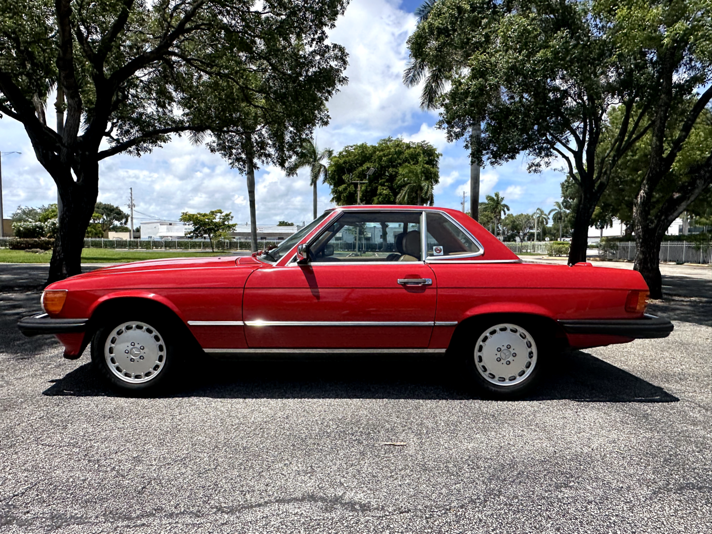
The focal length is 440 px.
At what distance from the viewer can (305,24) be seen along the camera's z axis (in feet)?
35.2

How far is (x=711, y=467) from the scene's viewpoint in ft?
8.18

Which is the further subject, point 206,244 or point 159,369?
point 206,244

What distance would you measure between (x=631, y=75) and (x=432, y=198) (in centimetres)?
2730

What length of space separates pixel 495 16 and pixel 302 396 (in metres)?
12.1

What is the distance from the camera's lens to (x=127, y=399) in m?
3.48

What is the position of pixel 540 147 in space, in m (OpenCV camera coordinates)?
(5.41, -3.52, 12.86)

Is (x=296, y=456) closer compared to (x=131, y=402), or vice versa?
(x=296, y=456)

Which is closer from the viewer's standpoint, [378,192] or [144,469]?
[144,469]

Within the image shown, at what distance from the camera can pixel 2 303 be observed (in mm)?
8586

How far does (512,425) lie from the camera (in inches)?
120

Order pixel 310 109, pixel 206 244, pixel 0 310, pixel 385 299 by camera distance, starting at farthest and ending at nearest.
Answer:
1. pixel 206 244
2. pixel 310 109
3. pixel 0 310
4. pixel 385 299

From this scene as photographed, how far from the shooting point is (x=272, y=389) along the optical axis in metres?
3.73

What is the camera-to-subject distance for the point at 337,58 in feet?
39.1

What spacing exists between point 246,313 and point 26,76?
36.3 ft

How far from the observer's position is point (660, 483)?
2.32 meters

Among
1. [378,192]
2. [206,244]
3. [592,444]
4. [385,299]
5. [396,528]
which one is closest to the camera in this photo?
[396,528]

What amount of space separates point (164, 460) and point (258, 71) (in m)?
11.5

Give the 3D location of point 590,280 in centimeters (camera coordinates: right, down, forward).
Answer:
(183, 10, 343)

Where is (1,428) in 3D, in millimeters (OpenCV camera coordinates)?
(-2371, 1080, 2930)

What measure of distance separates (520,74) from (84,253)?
108 feet

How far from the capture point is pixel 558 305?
11.1 ft

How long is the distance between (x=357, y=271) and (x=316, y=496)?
1.67m
